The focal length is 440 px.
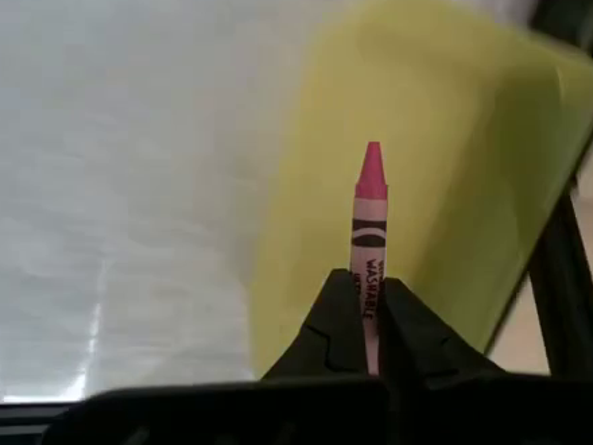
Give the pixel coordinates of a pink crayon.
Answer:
(371,223)

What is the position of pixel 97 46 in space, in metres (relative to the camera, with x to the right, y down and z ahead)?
(-0.081, -0.072, 0.183)

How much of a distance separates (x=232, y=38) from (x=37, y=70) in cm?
7.9

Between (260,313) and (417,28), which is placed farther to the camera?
(260,313)

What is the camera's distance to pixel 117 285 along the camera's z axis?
22.5 cm

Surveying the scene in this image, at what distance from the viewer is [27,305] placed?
21.7 centimetres

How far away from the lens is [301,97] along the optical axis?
0.697 ft

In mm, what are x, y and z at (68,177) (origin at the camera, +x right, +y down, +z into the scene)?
(-101, -20, 200)

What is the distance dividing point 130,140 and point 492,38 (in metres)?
0.19

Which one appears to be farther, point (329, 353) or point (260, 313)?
point (260, 313)

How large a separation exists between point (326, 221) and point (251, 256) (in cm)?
4.5

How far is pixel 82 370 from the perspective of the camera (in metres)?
0.24

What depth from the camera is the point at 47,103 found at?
187 millimetres

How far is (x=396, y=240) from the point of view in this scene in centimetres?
26.1

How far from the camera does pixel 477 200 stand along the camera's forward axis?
0.25m

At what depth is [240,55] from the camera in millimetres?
198

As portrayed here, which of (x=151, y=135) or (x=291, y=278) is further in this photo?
(x=291, y=278)

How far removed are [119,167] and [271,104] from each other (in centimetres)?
7.6

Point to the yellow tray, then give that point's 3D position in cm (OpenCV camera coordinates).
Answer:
[457, 182], at (9.6, -2.4, 25.3)
